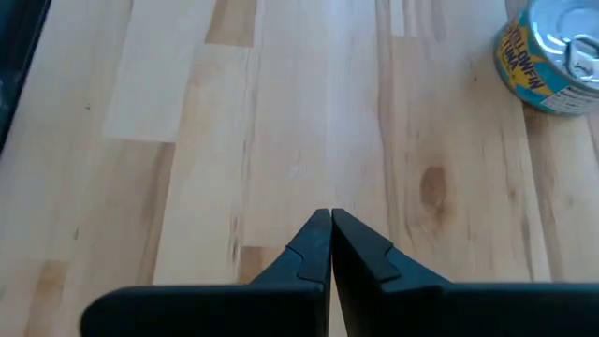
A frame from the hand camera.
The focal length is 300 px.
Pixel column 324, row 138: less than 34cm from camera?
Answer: Yes
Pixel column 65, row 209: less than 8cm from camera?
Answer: No
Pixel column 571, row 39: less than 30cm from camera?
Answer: Yes
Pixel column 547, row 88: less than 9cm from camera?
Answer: No
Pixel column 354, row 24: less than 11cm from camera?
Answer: No
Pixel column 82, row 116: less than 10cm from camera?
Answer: No
